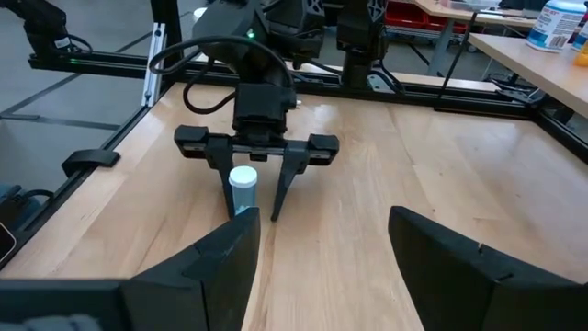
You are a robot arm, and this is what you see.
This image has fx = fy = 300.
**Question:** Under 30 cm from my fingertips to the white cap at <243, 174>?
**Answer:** Yes

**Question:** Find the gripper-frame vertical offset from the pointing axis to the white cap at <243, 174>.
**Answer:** 5.2 cm down

